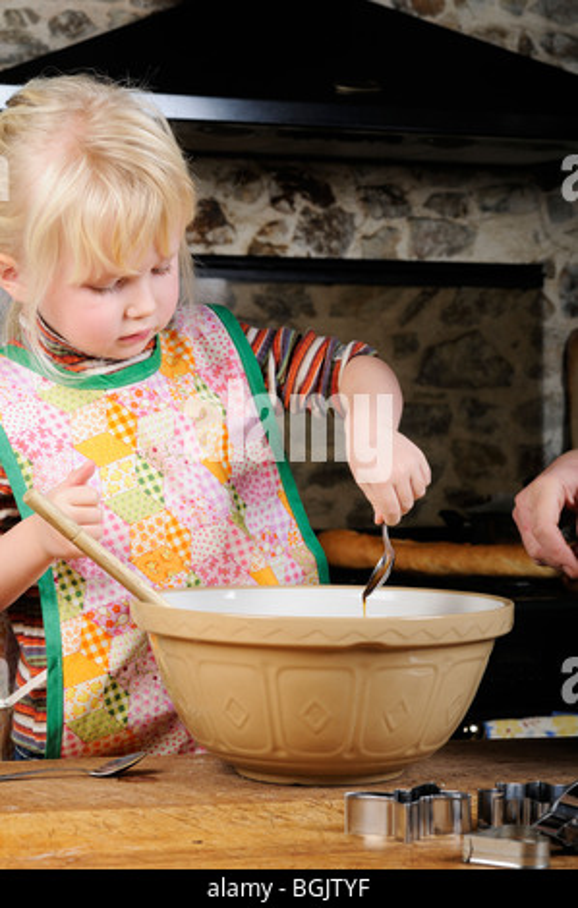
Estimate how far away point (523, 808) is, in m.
0.784
